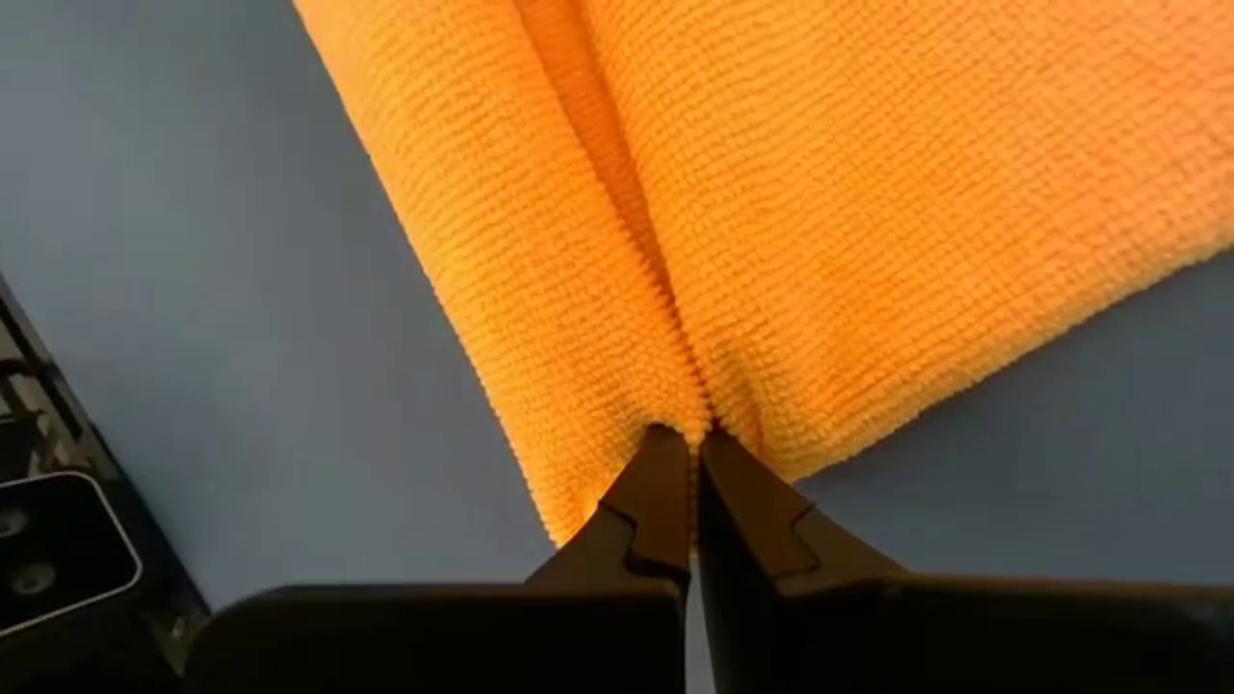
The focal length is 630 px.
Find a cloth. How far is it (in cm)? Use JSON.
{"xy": [764, 209], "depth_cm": 9.8}
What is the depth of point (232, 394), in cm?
16.6
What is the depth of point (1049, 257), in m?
0.087
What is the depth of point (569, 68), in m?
0.107
